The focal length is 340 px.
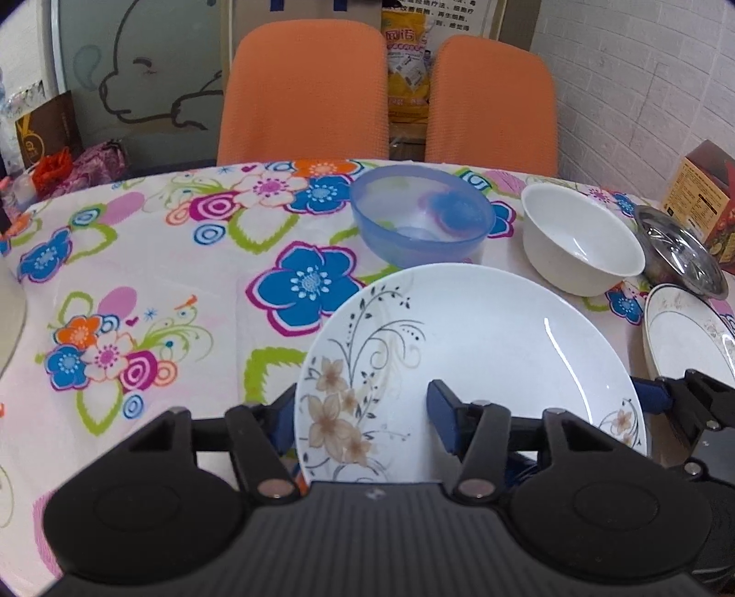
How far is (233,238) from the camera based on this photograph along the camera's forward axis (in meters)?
0.240

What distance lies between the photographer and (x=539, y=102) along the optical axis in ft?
2.274

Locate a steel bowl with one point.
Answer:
[680,250]

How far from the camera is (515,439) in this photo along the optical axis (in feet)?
0.314

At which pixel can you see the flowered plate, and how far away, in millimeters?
(469, 363), 173 millimeters

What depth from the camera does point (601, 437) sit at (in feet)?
0.249

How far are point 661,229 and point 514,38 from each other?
43.18 inches

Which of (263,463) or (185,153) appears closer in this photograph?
(263,463)

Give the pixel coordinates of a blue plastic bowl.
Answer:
[421, 221]

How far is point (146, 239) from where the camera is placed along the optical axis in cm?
23.2

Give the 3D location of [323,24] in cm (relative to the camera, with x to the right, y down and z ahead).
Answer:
(-11.7, -58.9, 52.9)

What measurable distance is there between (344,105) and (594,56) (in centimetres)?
75.5

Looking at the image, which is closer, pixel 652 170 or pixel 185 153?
pixel 652 170

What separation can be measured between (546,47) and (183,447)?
135.3cm

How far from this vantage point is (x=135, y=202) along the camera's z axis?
0.871ft

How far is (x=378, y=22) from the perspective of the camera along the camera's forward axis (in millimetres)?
719

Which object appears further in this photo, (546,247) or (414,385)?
(546,247)

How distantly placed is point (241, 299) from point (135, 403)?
93 mm

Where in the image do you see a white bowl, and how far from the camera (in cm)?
(581, 239), 26.8 cm

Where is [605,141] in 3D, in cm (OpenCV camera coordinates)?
(61.7, -44.6, 70.3)

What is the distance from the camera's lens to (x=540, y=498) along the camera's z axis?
5.3cm
